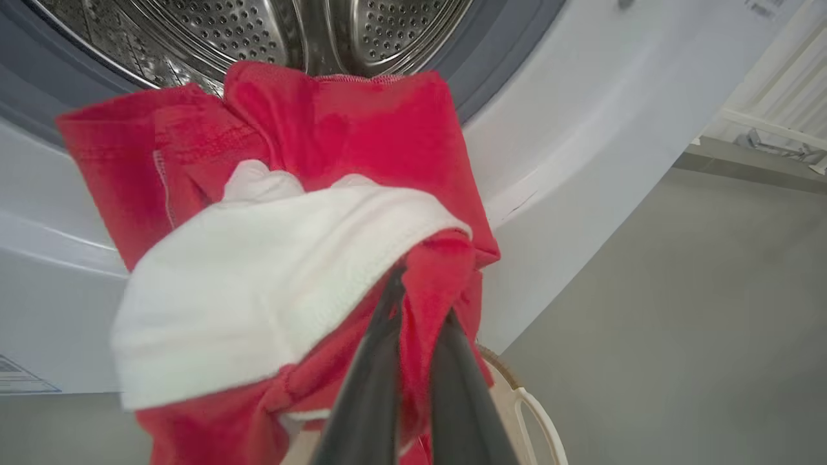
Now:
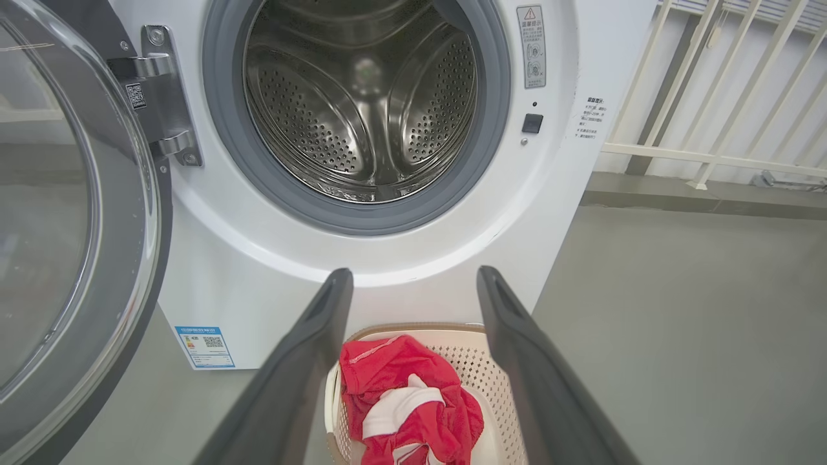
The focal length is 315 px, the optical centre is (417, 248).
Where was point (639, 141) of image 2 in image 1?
hidden
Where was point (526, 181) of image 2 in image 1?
[590, 111]
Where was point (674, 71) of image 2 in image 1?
out of view
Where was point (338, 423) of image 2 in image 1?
out of view
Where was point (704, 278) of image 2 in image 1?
[700, 251]
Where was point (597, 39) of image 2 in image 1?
out of view
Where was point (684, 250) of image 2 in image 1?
[680, 217]
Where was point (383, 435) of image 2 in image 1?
out of view
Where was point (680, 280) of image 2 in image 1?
[677, 253]
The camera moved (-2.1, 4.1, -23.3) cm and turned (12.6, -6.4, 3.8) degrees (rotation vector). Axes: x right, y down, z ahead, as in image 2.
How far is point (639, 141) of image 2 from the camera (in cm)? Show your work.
Match in image 1: hidden, so can't triangulate
Depth by eye ≈ 148.9 cm
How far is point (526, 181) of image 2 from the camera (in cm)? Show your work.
Match in image 1: (590, 111)
Lens distortion: small
Without the rotation = (590, 111) rotated by (-12.6, 6.4, -3.8) degrees = (616, 169)
Disparity in x = 616 - 526 = 90 px
Pixels from centre = 616 - 417 = 199 px
Depth = (focal length · move right - pixels from centre · move ahead) / disparity = (315 · (-2.1) - 199 · (-23.3)) / 90 = (-661.5 - (-4636.7)) / 90 = 3975.2 / 90 = 44.2 cm
